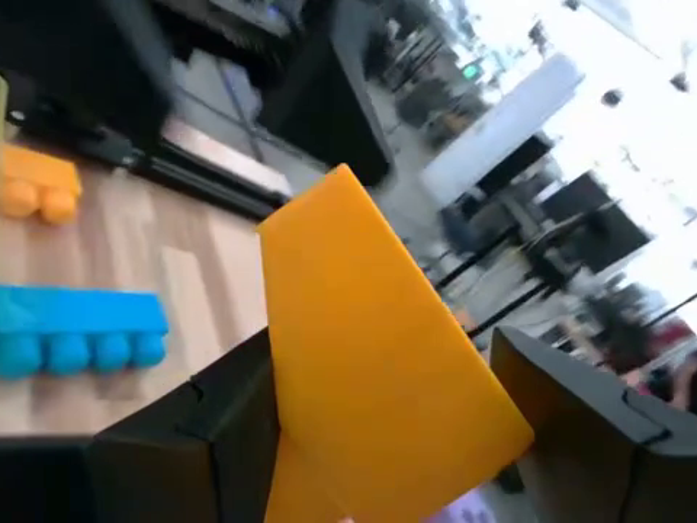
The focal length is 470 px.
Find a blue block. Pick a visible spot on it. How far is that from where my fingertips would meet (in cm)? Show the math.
Where the fingertips would meet: at (394, 345), depth ≈ 10.9 cm
Blue block: at (63, 331), depth ≈ 32.1 cm
Ahead = object depth - fingertip depth = 32.1 - 10.9 = 21.2 cm
Right of the fingertips ≈ -20.5 cm
Down from the fingertips ≈ 2.8 cm
Straight-line distance = √(ahead² + right² + down²) = √(21.2² + (-20.5)² + 2.8²) = 29.6 cm
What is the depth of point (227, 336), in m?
0.494
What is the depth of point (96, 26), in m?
0.094
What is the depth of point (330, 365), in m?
0.089
